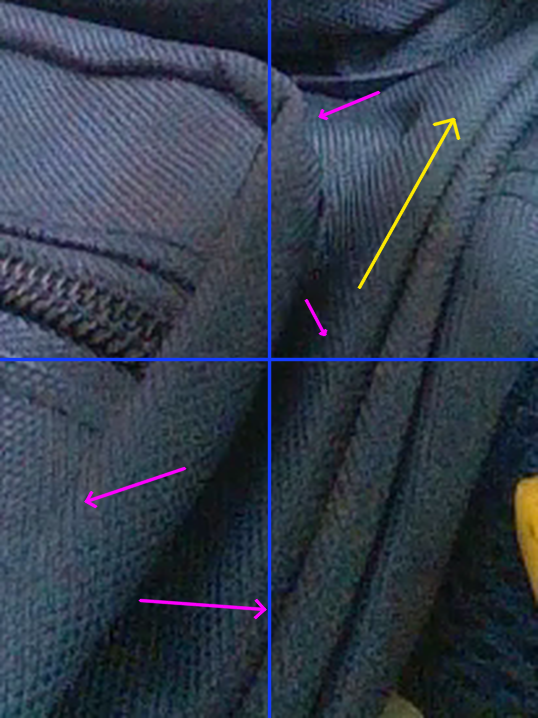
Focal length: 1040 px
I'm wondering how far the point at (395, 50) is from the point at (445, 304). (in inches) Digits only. 1.5
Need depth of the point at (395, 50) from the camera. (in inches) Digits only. 4.7
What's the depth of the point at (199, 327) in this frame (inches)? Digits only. 3.6
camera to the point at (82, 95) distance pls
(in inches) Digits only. 4.6
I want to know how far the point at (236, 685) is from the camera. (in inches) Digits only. 3.3
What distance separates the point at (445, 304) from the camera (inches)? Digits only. 3.9
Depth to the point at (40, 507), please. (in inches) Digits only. 3.5
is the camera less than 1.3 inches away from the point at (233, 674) no
